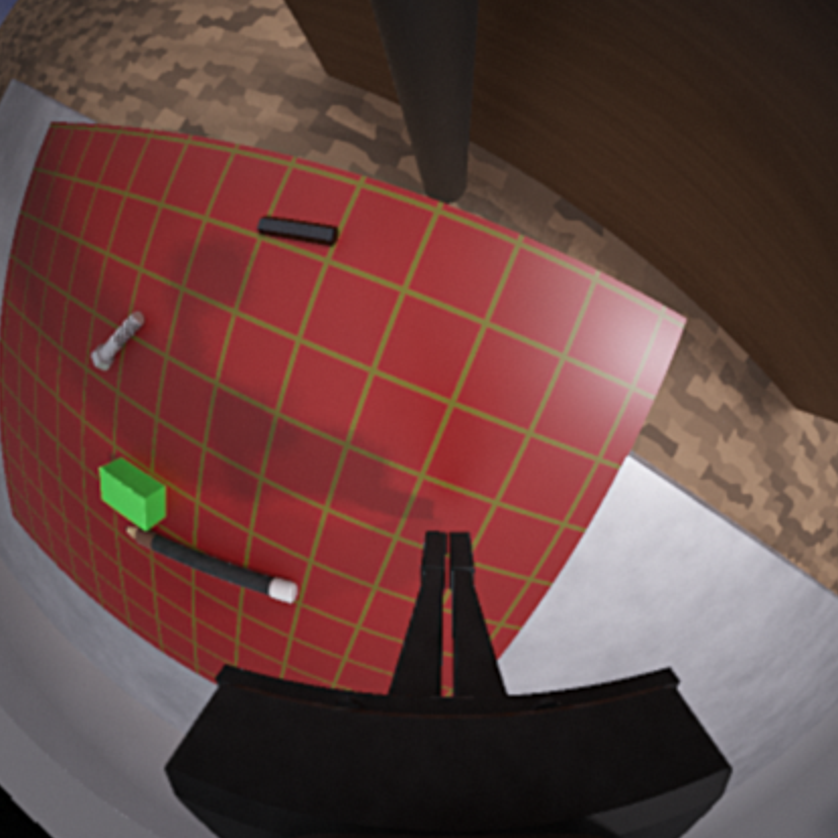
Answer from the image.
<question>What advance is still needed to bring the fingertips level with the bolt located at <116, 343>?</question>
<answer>about 0.010 m</answer>
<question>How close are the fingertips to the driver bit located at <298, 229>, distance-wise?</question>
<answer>about 0.138 m</answer>
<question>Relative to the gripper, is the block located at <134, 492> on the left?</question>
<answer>yes</answer>
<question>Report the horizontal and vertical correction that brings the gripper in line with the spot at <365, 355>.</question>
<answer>0.034 m to the left and 0.073 m up</answer>
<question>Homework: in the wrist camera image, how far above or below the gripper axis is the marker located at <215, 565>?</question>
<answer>0.040 m down</answer>
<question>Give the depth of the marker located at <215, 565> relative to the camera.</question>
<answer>about 0.162 m</answer>
